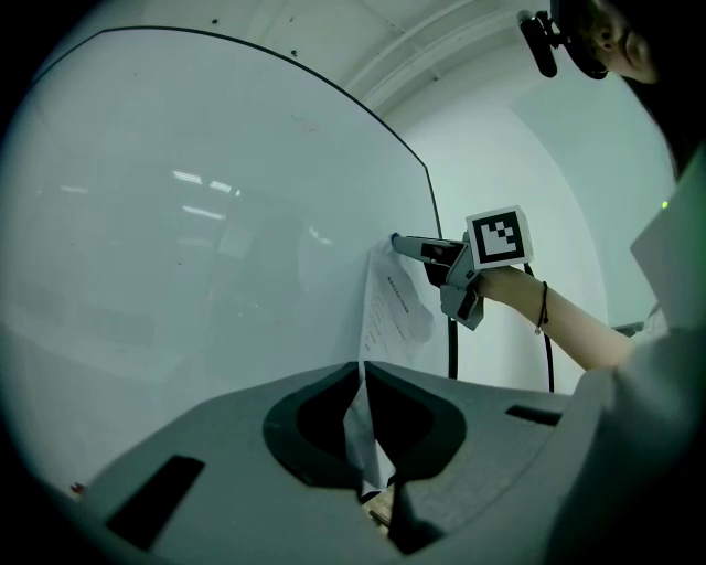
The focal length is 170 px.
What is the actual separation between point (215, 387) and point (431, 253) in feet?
0.963

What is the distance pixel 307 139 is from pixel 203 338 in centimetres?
29.1

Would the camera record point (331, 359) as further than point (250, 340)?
Yes

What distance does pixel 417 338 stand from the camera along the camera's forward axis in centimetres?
29.8

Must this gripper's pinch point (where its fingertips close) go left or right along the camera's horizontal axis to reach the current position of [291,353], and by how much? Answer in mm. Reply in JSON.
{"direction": "left", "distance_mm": 71}

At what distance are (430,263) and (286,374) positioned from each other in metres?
0.234

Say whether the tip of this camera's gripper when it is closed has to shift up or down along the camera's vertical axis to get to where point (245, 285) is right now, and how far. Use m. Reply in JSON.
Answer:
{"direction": "up", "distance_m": 0.050}

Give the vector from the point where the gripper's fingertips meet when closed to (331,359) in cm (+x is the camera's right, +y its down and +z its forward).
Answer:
(-3.4, 3.7, 7.2)

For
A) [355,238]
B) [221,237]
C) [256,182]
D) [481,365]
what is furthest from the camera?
[481,365]

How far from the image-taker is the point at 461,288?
19.6cm

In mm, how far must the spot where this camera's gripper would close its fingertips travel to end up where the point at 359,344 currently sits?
107

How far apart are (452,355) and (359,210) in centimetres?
44.1

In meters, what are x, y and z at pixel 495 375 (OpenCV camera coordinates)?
(0.675, 0.452, 0.587)

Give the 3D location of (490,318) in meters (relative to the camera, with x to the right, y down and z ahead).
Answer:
(0.663, 0.182, 0.669)

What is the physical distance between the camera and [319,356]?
0.173 metres

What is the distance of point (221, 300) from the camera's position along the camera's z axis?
0.398ft

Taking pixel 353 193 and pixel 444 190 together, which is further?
pixel 444 190

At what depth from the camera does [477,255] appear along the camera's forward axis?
163 mm

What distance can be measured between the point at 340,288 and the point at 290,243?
0.080 meters

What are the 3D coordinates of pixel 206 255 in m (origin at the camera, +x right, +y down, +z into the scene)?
(-0.129, -0.023, 0.117)

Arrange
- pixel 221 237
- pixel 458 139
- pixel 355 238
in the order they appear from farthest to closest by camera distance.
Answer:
pixel 458 139 > pixel 355 238 > pixel 221 237

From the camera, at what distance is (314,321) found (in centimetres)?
17.7

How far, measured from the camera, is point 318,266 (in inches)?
7.53

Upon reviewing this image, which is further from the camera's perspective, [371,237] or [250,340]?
[371,237]

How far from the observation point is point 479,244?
16.1cm

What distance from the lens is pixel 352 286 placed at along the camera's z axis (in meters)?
0.220

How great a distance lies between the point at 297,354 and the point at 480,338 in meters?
0.890
